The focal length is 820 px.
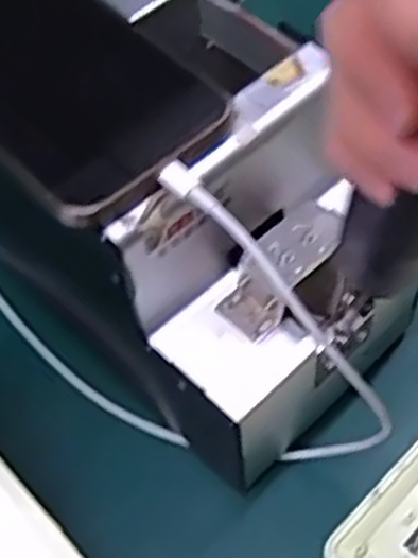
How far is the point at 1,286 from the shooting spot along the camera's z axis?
455 mm

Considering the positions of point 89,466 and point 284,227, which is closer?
point 284,227

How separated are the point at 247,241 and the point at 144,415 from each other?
152mm

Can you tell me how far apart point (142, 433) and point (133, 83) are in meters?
0.169

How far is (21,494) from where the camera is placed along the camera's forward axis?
1.132 feet

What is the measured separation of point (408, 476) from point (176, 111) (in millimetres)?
204

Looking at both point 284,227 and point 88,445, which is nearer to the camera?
point 284,227

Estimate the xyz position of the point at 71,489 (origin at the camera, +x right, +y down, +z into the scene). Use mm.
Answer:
(-64, 99, 394)

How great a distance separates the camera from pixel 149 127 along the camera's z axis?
1.332 feet

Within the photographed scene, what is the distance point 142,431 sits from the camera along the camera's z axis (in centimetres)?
40.2

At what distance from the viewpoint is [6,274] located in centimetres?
45.6

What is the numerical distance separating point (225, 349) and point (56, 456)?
11.8 cm

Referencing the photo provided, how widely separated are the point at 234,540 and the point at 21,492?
0.096 m

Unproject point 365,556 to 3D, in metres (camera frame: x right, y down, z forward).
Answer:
(0.068, 0.120, 0.348)

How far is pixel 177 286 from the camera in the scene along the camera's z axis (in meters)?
0.345

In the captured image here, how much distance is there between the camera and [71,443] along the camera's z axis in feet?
1.333

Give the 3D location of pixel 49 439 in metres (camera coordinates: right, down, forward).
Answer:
(-0.077, 0.079, 0.409)

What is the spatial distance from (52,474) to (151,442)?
4.9 centimetres

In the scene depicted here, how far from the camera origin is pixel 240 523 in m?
0.374

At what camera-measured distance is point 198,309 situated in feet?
1.139
